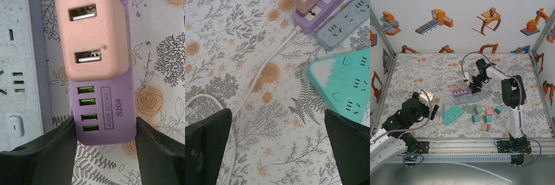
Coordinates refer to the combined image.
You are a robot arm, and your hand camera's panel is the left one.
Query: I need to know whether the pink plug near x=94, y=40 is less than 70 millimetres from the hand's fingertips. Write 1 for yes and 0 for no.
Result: 0
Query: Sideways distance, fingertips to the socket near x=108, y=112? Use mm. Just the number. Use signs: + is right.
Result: +2
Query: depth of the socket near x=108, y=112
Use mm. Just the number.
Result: 125
